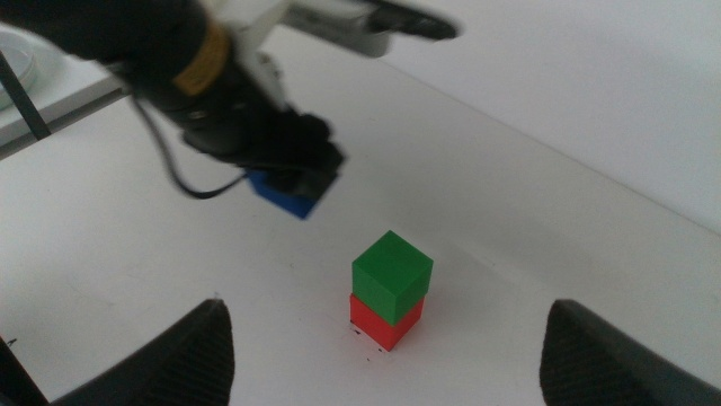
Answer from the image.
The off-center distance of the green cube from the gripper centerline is 1.8 cm right.
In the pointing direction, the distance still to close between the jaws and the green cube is 27.5 cm.
